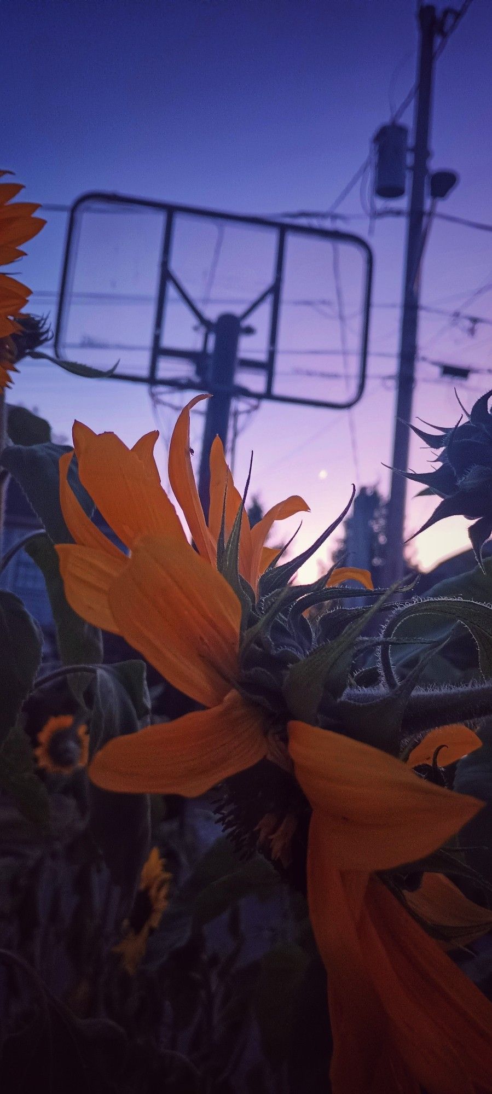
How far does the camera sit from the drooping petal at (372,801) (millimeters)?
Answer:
342 mm
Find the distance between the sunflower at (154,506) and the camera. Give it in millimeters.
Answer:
383 mm
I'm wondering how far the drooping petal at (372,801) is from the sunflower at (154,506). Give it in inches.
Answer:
5.8 in
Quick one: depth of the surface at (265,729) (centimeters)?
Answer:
37.8 cm
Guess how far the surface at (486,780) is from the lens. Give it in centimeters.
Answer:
43.3 cm
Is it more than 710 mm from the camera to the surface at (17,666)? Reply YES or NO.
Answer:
NO
